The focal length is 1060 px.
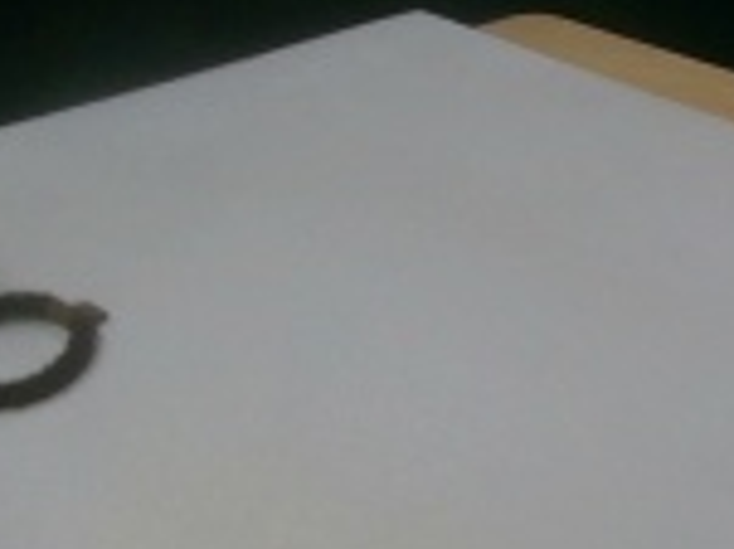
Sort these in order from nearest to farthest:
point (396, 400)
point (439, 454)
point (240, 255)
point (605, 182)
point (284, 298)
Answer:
point (439, 454) < point (396, 400) < point (284, 298) < point (240, 255) < point (605, 182)

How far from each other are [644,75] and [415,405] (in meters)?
0.353

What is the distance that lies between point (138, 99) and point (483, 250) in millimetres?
256

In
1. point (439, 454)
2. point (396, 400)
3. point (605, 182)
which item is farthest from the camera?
point (605, 182)

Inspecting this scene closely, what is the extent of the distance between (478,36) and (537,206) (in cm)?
22.3

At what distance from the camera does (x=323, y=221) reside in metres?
0.445

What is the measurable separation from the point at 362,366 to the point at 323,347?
1.9cm

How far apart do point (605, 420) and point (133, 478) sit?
0.143 metres

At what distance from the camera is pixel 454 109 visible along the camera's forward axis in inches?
21.28

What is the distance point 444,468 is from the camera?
0.303 m

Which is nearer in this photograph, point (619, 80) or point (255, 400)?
point (255, 400)

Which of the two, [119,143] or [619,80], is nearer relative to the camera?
[119,143]

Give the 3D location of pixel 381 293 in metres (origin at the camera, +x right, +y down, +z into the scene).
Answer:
(0.006, 0.008, 0.392)

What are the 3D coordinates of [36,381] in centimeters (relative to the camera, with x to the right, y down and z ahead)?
(-11.0, 3.6, 35.2)

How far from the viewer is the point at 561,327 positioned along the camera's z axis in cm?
36.3

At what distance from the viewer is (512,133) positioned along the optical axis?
511mm

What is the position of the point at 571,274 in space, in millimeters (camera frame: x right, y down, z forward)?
(76, 1, 394)

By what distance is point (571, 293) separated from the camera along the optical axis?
38.3 centimetres

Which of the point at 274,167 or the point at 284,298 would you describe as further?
the point at 274,167

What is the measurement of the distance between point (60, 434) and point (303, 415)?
77 mm

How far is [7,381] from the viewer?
35.7cm

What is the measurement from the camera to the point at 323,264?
41.3 centimetres

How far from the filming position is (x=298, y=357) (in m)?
0.360
